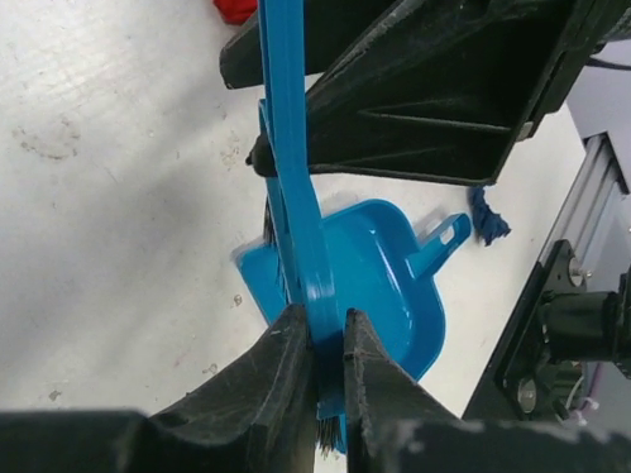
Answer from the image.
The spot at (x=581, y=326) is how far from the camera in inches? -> 17.8
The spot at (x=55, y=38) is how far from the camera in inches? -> 9.5
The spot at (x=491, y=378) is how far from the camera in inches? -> 16.9
